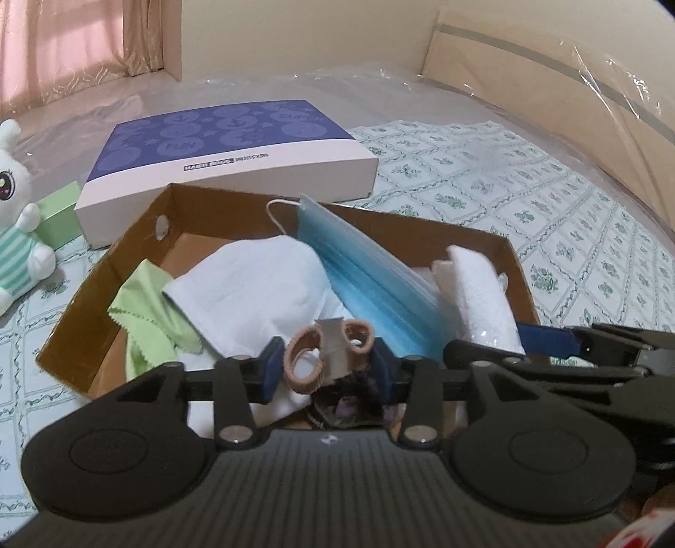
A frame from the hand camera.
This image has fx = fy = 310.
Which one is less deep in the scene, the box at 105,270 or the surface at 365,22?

That would be the box at 105,270.

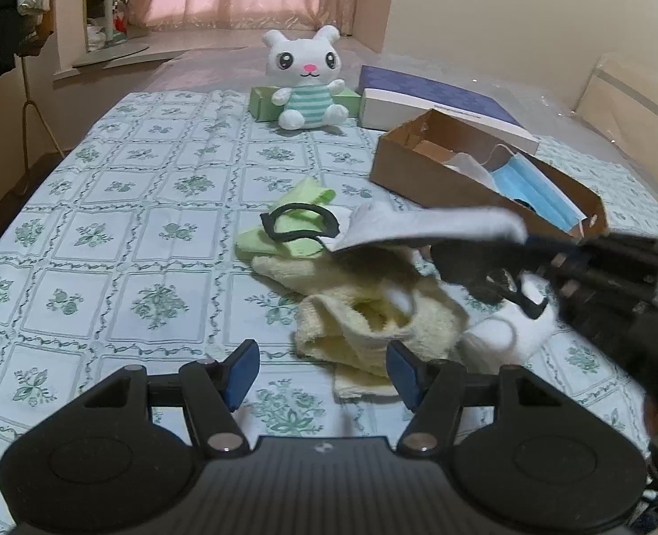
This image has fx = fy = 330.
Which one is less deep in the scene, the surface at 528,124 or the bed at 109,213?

That would be the bed at 109,213.

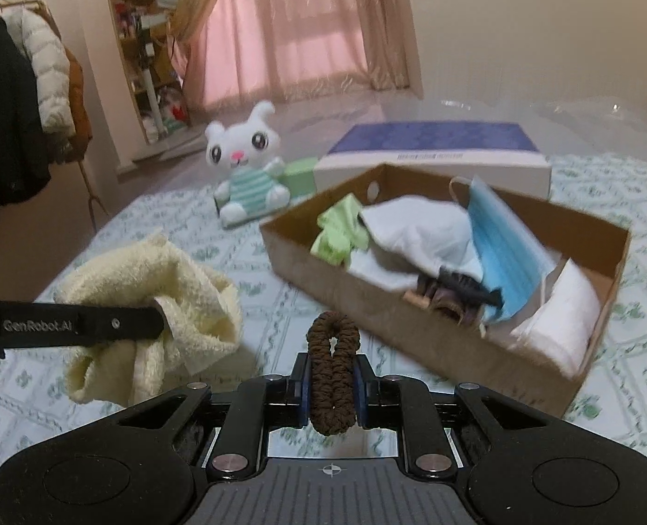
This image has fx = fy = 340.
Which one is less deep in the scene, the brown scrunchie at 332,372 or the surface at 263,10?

That would be the brown scrunchie at 332,372.

